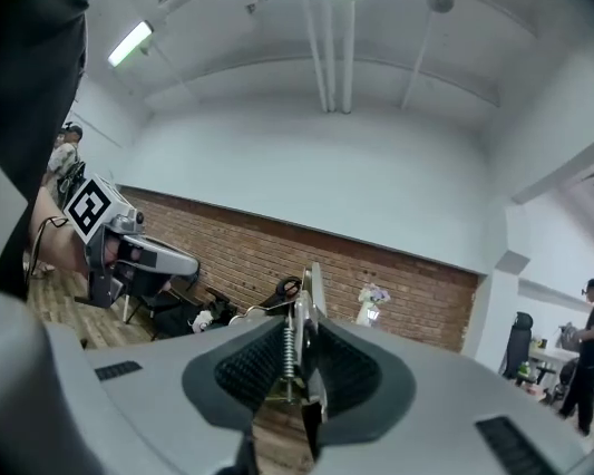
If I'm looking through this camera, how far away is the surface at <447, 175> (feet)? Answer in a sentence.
From the viewpoint of this photo, the surface at <447, 175> is 4.0 feet away.
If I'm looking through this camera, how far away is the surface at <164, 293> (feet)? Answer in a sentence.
From the viewpoint of this photo, the surface at <164, 293> is 4.5 feet away.
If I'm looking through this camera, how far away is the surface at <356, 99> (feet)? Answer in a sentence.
From the viewpoint of this photo, the surface at <356, 99> is 5.2 feet away.
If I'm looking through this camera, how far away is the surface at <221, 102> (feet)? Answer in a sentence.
From the viewpoint of this photo, the surface at <221, 102> is 6.6 feet away.
